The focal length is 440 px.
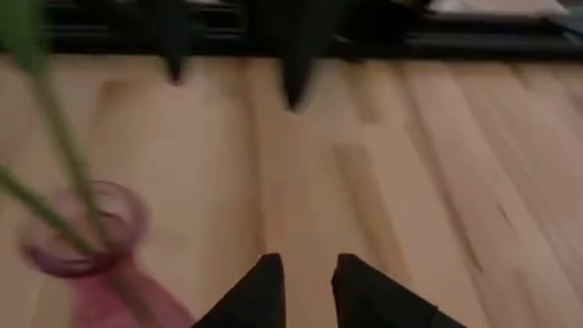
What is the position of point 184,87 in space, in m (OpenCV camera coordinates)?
(-0.096, -0.068, 0.398)

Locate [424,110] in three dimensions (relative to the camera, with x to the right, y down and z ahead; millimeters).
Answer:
(120, -48, 413)

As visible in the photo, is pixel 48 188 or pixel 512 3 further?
pixel 512 3

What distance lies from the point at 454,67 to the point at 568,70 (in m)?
0.129

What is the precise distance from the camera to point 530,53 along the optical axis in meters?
0.490

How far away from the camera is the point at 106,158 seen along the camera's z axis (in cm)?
32.9

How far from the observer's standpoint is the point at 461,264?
298mm

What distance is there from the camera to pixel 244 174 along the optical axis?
1.092 ft

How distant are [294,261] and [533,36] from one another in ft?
1.313

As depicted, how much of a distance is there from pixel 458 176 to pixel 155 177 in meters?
0.235

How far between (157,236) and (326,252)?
113mm

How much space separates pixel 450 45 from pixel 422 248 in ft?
0.841

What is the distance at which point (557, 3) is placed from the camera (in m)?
0.576

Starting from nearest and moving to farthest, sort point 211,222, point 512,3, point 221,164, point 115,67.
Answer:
point 211,222 < point 221,164 < point 115,67 < point 512,3

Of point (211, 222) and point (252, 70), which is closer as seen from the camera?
point (211, 222)

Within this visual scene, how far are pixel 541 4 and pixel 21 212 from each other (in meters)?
0.611

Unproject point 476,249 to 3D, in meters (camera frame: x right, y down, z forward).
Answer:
(0.127, 0.060, 0.308)

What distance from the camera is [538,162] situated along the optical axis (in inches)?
14.96

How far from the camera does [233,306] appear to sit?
0.239ft

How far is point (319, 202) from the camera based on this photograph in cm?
32.2

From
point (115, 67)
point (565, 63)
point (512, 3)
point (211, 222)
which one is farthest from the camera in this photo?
point (512, 3)

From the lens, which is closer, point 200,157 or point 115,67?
point 200,157

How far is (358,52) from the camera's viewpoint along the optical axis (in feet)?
1.493
